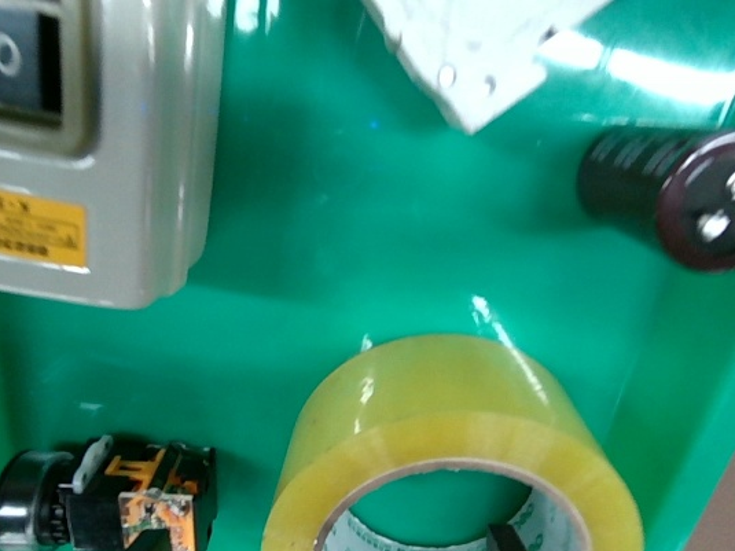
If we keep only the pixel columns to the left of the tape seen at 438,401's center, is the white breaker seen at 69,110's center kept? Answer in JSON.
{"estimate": "yes"}
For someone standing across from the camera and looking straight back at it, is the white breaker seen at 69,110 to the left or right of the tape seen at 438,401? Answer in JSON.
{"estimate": "right"}
